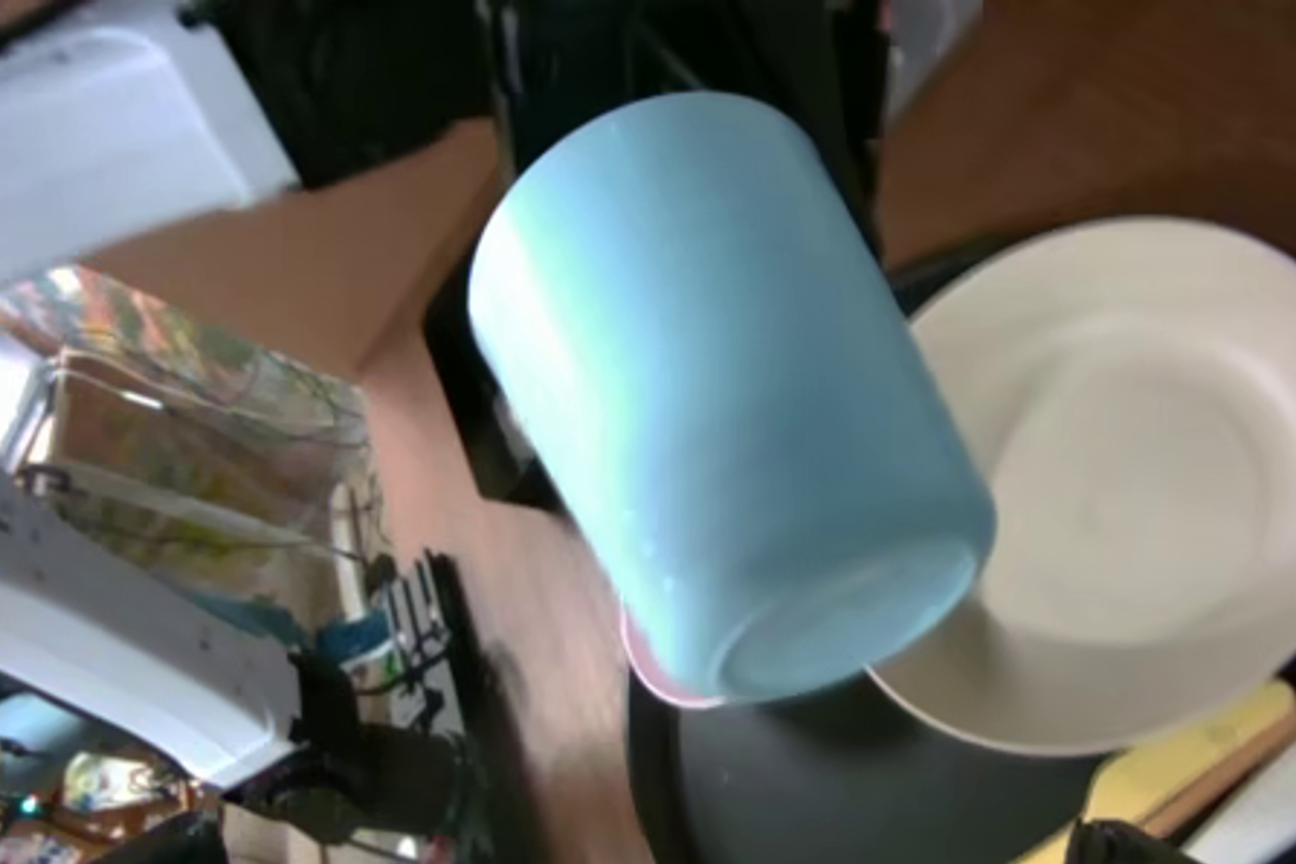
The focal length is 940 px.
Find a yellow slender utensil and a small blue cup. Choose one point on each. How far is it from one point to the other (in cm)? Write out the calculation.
Yellow slender utensil: at (1143, 772), depth: about 33.1 cm
Small blue cup: at (688, 320), depth: about 14.1 cm
Offset in the image plane: about 20.7 cm
Depth offset = 33.1 - 14.1 = 19.0 cm
Distance = sqrt(offset in the image plane^2 + depth offset^2) = sqrt(20.7^2 + 19.0^2) = 28.1 cm
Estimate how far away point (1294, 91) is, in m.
0.374
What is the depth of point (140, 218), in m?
0.283
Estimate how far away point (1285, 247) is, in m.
0.359
